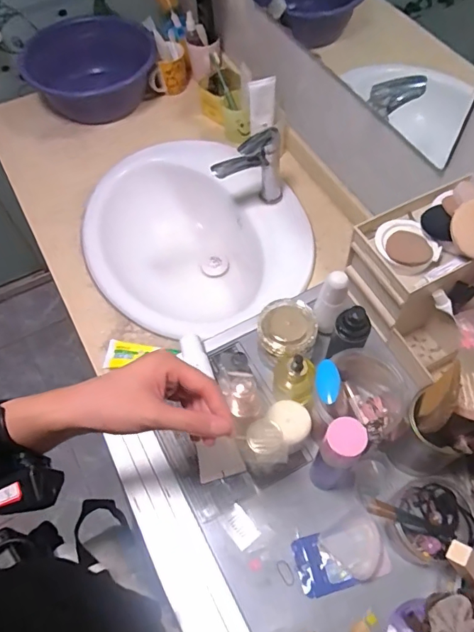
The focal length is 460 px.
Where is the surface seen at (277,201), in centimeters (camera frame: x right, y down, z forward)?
(9.2, -25.2, 105.2)

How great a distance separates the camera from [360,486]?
517 mm

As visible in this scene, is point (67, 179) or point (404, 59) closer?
point (67, 179)

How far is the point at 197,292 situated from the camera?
1.16 metres

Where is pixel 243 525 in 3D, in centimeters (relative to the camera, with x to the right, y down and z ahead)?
(0.7, 23.6, 50.5)

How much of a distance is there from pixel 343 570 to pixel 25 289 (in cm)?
171.3

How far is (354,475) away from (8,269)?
1.62 meters

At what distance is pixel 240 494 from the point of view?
0.52 meters

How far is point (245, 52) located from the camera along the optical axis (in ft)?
3.75

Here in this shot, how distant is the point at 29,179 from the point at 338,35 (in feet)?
3.03

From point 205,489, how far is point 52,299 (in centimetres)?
156.3

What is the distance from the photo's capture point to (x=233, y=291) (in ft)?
3.77

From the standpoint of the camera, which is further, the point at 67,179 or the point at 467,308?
the point at 67,179

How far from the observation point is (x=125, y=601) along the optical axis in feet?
1.35

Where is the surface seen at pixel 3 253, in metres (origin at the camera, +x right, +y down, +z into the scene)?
(-0.828, -0.217, 1.700)

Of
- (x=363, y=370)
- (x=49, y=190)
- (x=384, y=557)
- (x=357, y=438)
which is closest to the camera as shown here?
(x=357, y=438)

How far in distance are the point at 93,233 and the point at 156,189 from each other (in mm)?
177

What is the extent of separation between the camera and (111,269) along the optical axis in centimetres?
112.4

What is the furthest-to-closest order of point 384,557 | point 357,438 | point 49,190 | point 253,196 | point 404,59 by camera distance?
point 404,59
point 49,190
point 253,196
point 384,557
point 357,438

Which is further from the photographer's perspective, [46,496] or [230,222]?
[230,222]

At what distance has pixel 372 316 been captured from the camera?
0.60 m

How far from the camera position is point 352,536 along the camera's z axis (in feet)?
1.60

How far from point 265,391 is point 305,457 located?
0.319ft
